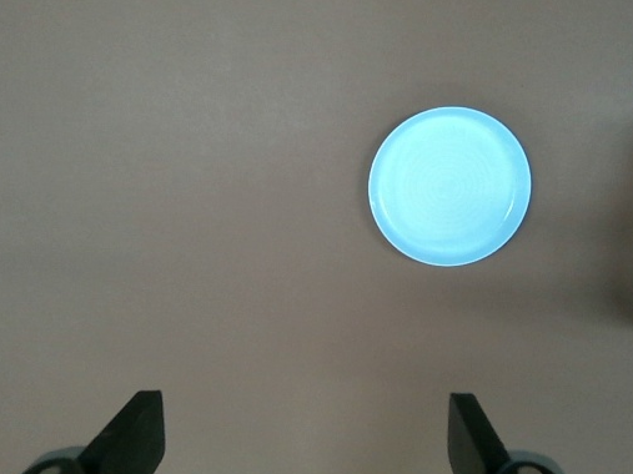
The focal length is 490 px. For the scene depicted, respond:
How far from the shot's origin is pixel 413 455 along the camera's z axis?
2.112 feet

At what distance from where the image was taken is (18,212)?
66.7 cm

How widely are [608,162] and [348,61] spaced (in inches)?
12.76

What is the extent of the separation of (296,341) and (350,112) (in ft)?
0.98

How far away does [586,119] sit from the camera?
539mm

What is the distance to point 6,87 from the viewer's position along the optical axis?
638mm

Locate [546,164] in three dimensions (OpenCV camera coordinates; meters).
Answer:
(0.269, -0.086, 0.554)

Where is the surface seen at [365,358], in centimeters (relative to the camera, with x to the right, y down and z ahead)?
(6.4, 15.9, 62.9)

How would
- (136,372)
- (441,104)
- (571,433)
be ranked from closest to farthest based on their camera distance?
(441,104), (571,433), (136,372)

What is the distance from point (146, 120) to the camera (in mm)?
618

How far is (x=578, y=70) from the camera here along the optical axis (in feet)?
1.74

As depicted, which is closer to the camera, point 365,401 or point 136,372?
point 365,401

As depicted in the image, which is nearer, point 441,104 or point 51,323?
point 441,104

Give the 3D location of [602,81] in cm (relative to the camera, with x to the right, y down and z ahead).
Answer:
(32.3, -17.6, 53.0)

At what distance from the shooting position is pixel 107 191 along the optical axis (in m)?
0.64

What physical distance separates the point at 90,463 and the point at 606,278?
23.76 inches

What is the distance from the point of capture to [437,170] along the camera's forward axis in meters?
0.57

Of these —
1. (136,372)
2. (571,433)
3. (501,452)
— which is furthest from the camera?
(136,372)

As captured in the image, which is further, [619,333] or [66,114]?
[66,114]

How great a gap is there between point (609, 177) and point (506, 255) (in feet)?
0.48

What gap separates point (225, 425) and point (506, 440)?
0.38 meters

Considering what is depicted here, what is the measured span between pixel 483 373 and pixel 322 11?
48.7cm

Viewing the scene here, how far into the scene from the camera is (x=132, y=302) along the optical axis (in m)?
0.67
